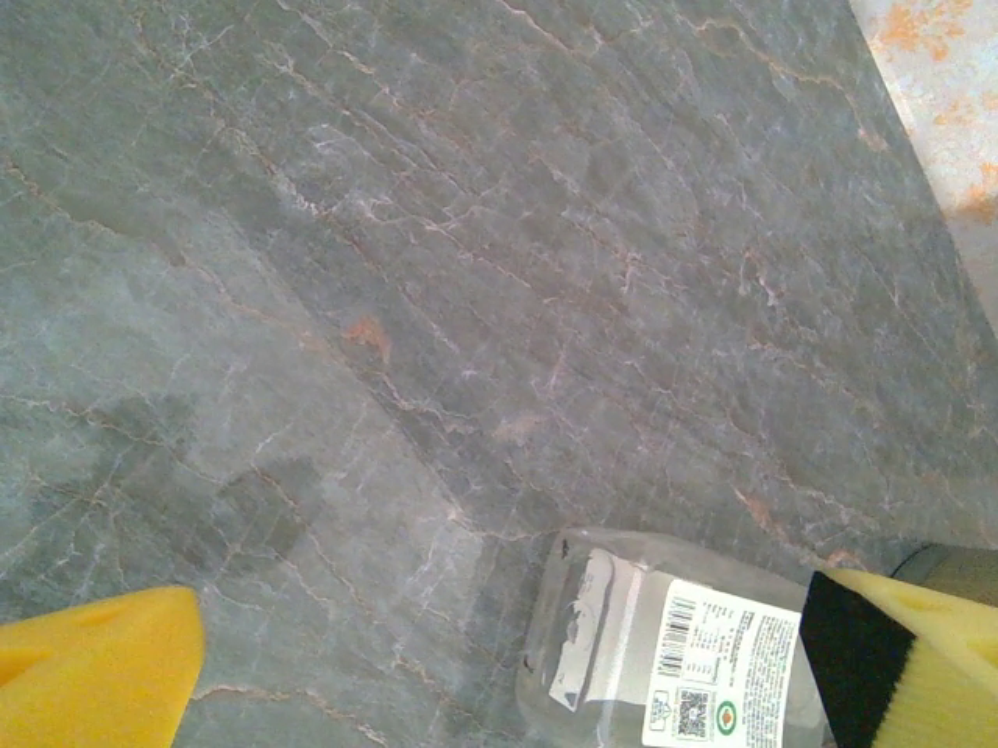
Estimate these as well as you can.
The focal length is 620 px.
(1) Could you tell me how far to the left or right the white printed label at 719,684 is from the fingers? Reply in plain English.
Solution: From here, 9.0 centimeters right.
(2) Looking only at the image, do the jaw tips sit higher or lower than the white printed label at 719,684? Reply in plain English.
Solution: The jaw tips are higher in the image.
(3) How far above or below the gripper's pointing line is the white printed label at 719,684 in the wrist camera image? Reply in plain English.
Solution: Offset is 14.8 centimeters down.
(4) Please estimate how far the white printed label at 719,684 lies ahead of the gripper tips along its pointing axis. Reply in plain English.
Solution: Around 9.9 centimeters to go.
